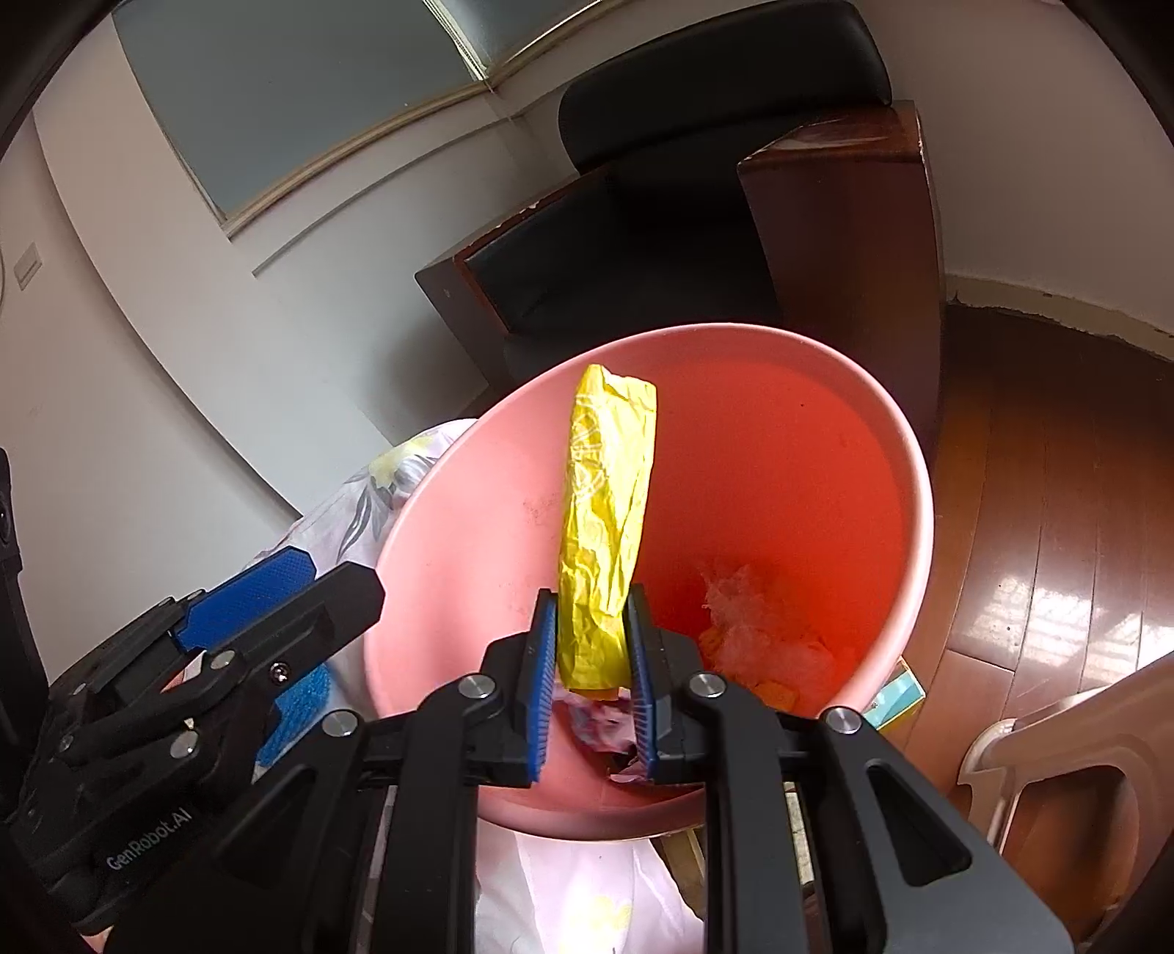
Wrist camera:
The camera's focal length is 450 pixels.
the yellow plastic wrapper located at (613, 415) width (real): 2 cm
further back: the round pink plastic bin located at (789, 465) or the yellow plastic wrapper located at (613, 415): the round pink plastic bin
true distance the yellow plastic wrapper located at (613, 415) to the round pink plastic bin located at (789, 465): 13 cm
